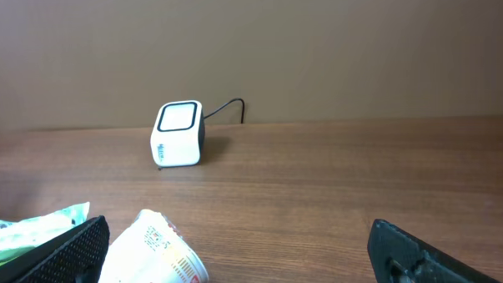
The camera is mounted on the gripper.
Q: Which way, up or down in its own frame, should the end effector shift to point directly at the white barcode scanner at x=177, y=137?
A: down
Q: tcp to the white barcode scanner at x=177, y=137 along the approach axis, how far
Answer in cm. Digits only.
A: 36.4
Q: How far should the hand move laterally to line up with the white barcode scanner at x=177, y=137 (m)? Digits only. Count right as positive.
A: -0.112
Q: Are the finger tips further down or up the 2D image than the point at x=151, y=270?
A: up
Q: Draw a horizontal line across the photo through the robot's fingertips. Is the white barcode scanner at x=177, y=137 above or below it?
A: above
